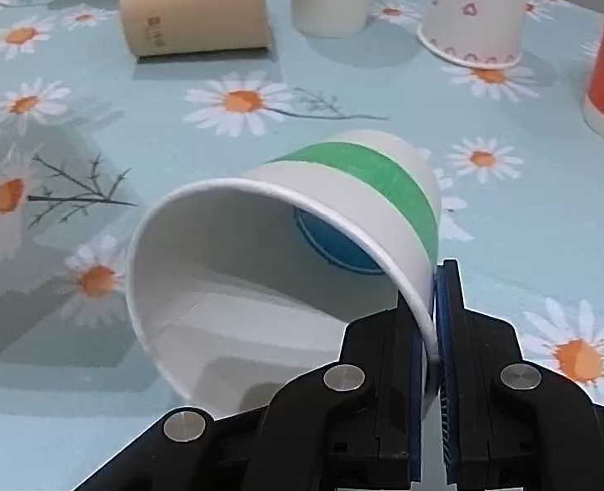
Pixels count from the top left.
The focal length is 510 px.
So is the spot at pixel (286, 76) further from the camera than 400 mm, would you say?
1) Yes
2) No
2
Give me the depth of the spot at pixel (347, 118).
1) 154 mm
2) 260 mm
2
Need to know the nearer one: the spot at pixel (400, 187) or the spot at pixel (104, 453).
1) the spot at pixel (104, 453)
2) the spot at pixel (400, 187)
2
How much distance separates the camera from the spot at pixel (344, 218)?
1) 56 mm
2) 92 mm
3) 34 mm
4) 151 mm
2
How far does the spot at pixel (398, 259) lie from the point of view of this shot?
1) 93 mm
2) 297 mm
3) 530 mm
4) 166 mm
1
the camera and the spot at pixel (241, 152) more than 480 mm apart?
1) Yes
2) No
2
